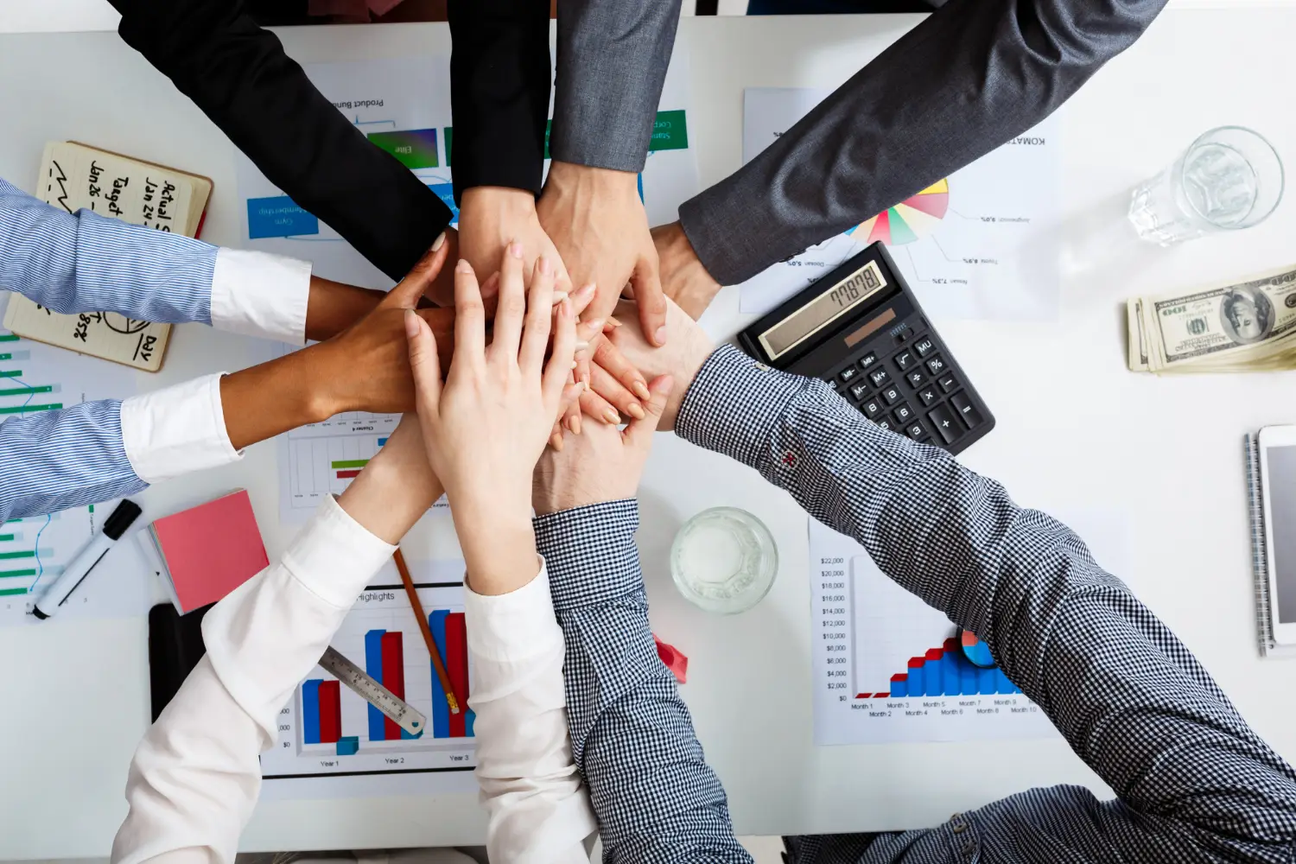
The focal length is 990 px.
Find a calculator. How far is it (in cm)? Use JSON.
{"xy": [873, 352], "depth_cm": 79.3}
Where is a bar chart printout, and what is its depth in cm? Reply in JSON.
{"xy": [898, 662], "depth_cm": 80.7}
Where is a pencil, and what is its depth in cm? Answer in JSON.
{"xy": [427, 632], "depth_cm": 80.7}
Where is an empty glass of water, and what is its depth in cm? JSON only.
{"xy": [1210, 188], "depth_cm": 79.7}
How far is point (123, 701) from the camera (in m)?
0.81
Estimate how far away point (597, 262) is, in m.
0.74
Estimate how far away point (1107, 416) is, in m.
0.81
